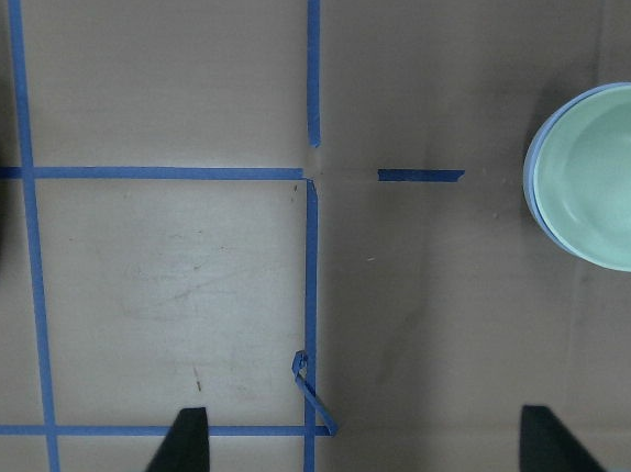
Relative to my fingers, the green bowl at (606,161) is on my right.
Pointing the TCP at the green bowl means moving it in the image up.
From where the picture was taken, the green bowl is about 42.9 cm away.
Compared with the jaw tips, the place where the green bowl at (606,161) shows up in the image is higher.
